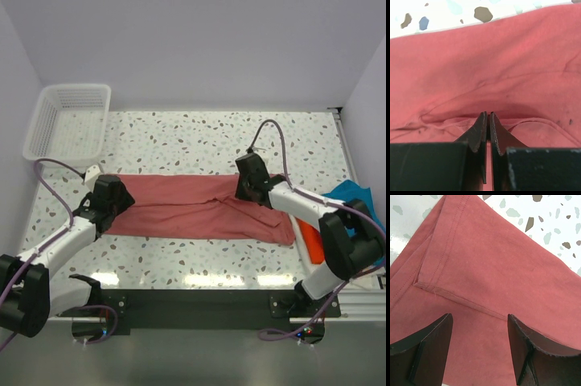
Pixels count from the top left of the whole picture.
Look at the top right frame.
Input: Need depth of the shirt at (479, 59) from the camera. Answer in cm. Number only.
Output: 16.2
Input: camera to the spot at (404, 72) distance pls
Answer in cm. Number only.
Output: 18.2
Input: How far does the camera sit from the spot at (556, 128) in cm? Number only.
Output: 17.6
